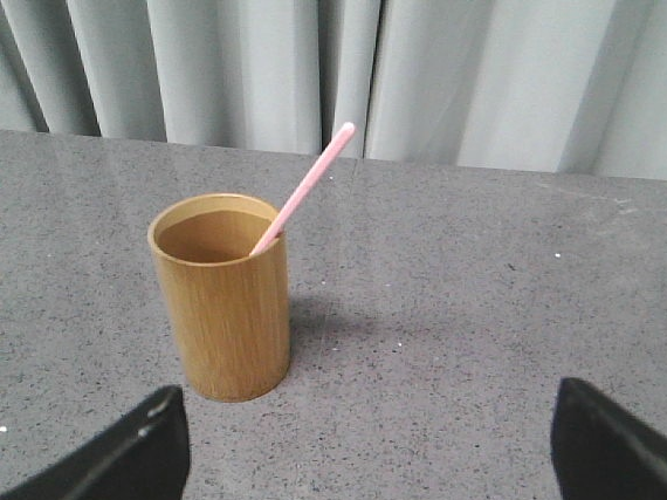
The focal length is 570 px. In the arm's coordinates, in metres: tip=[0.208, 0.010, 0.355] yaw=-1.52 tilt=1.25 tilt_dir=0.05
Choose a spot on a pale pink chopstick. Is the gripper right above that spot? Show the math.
Pale pink chopstick: pixel (345, 134)
Spot straight below the gripper: below the image
Offset right in the image ≈ -0.017 m
Offset up in the image ≈ 0.210 m
Image right, in the arm's axes = (cos(yaw), sin(yaw)) = (cos(-1.52), sin(-1.52)) = (0.051, -0.999)
Image up, in the arm's axes = (-sin(yaw), cos(yaw)) = (0.999, 0.051)
Move = offset right × image right + offset up × image up = -0.017 × (0.051, -0.999) + 0.210 × (0.999, 0.051) = (0.209, 0.028) m
Goal = tip + move = (0.208, 0.010) + (0.209, 0.028) = (0.417, 0.038) m
Length of the move = √(0.209² + 0.028²) = 0.211 m
Lined up (within 0.02 m)? 0.211 ≥ 0.02, so no
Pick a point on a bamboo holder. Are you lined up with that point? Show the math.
Bamboo holder: pixel (226, 298)
Spot straight below the gripper: below the image
Offset right in the image ≈ -0.093 m
Offset up in the image ≈ 0.190 m
Image right, in the arm's axes = (cos(yaw), sin(yaw)) = (cos(-1.52), sin(-1.52)) = (0.051, -0.999)
Image up, in the arm's axes = (-sin(yaw), cos(yaw)) = (0.999, 0.051)
Move = offset right × image right + offset up × image up = -0.093 × (0.051, -0.999) + 0.190 × (0.999, 0.051) = (0.185, 0.103) m
Goal = tip + move = (0.208, 0.010) + (0.185, 0.103) = (0.393, 0.113) m
Length of the move = √(0.185² + 0.103²) = 0.212 m
Lined up (within 0.02 m)? 0.212 ≥ 0.02, so no
